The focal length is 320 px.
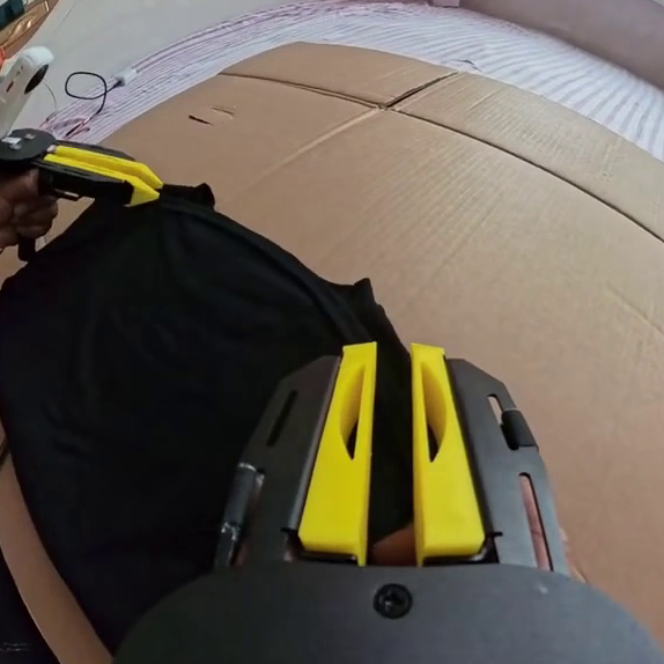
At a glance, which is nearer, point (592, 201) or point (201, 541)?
point (201, 541)

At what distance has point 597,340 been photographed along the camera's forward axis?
27.2 cm

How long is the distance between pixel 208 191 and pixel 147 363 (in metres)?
0.268

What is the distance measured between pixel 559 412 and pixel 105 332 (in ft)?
1.613

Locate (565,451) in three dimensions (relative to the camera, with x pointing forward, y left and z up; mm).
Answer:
(226, -204, -107)

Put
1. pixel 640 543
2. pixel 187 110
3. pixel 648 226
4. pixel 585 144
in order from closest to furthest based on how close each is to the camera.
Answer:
pixel 640 543 → pixel 648 226 → pixel 585 144 → pixel 187 110

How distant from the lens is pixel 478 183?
0.411 m

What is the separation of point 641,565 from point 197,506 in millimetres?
402

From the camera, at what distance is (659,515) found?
17.0 centimetres

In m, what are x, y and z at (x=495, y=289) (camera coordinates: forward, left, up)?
(0.319, -0.175, 0.048)

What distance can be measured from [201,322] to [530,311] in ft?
1.132

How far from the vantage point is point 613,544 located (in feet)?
0.569

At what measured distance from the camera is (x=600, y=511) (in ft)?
0.629

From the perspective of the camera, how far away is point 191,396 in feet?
0.949

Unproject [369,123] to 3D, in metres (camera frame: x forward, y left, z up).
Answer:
(0.525, -0.054, 0.380)

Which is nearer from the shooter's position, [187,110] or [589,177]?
[589,177]

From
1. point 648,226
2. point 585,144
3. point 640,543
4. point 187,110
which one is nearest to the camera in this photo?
point 640,543

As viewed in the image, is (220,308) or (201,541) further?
(220,308)

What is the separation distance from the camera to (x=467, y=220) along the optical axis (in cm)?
37.5

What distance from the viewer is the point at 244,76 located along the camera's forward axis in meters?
0.765

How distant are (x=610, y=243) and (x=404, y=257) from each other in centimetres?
30.5

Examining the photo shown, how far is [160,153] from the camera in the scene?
580 millimetres

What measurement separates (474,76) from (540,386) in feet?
2.694
